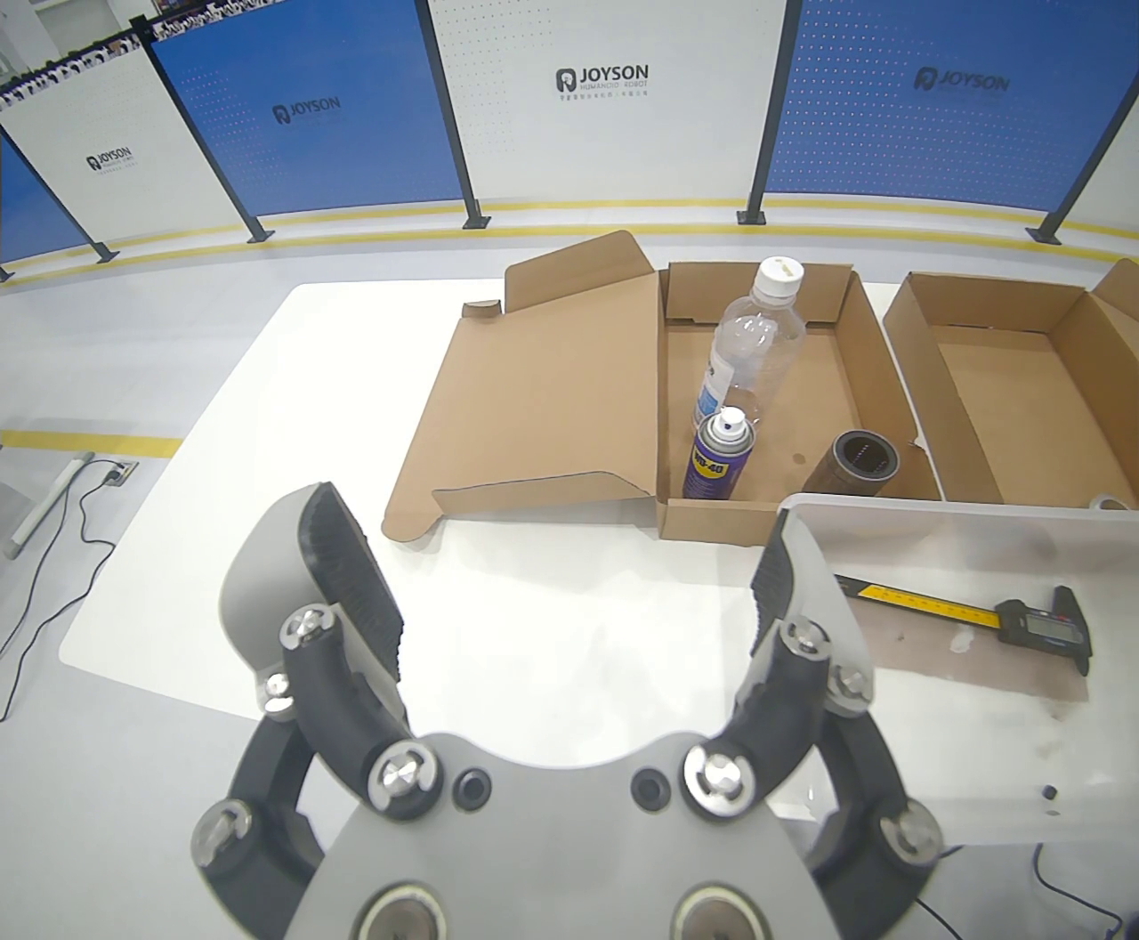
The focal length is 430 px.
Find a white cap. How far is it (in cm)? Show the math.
Pixel: (780, 275)
Edges: (757, 271), (800, 282)
Size in pixels = sqrt((800 - 757)^2 + (282 - 271)^2) = 44 px
Physical size: about 2.9 cm
Depth = focal length * physical size / size in pixels = 430 * 2.9 / 44 = 28.3 cm
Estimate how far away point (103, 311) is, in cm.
240.3
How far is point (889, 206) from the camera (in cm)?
196.0
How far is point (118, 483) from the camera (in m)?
1.63
